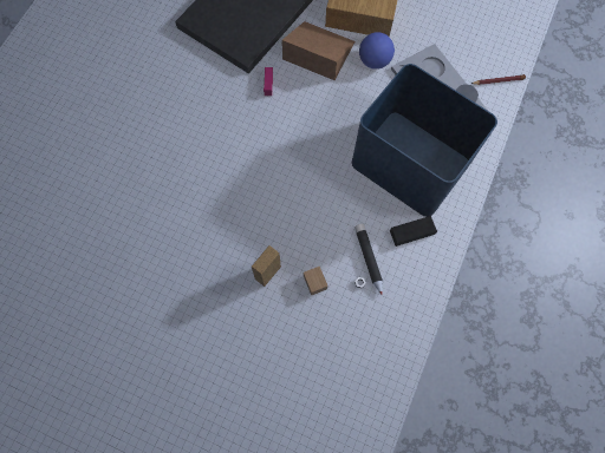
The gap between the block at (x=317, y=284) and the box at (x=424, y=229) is 139 millimeters.
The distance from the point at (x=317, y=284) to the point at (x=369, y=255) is 104 millimeters.
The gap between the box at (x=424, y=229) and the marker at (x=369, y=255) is 41 millimeters.
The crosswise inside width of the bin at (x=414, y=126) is 140 millimeters.
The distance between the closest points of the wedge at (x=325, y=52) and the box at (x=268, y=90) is 37 millimeters.
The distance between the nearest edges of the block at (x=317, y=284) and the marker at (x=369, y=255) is 75 millimeters.
